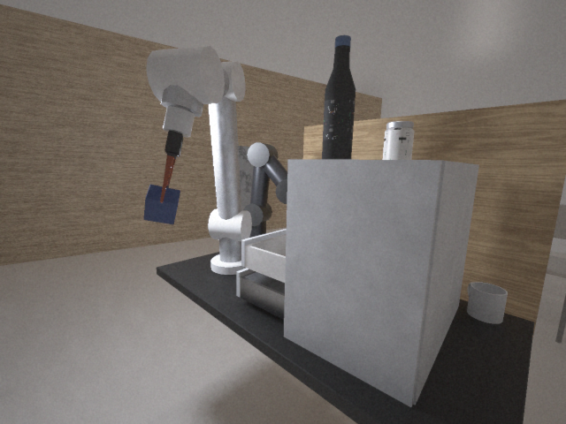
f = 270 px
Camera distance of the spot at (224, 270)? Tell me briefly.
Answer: Maybe 36.0 in.
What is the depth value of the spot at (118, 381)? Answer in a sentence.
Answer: The spot at (118, 381) sits about 53.7 in away.
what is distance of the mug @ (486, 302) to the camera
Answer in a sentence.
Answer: The camera is 26.2 in from the mug @ (486, 302).
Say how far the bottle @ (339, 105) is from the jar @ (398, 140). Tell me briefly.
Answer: Around 8.2 in.
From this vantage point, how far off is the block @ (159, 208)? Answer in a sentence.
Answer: It's 22.6 in away.
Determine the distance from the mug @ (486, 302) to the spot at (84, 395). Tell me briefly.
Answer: Just about 66.4 in.
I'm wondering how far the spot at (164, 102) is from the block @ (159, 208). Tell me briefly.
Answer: ~8.5 in
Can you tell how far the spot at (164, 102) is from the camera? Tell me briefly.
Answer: Somewhere near 21.6 in.
